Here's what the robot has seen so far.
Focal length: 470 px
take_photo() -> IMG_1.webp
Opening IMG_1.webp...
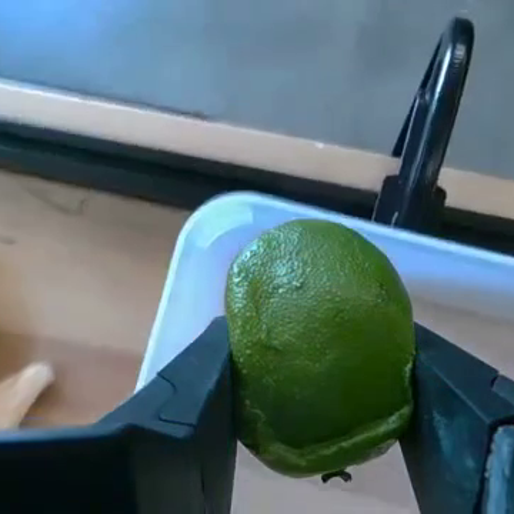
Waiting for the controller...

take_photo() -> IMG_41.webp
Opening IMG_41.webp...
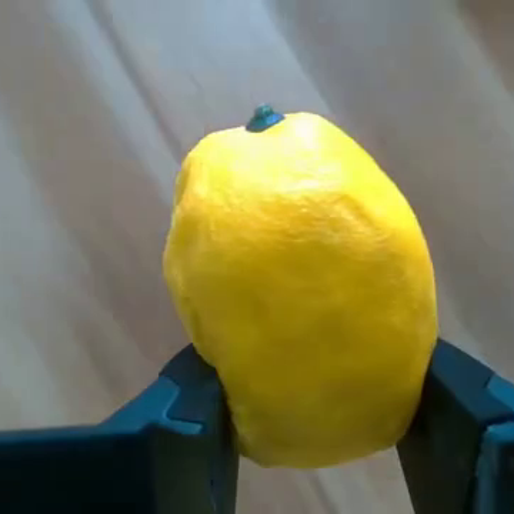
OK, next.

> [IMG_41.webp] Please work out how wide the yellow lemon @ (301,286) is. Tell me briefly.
Around 0.042 meters, I'd say.
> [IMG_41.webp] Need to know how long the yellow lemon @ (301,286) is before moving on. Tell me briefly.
I make the yellow lemon @ (301,286) about 0.060 meters.
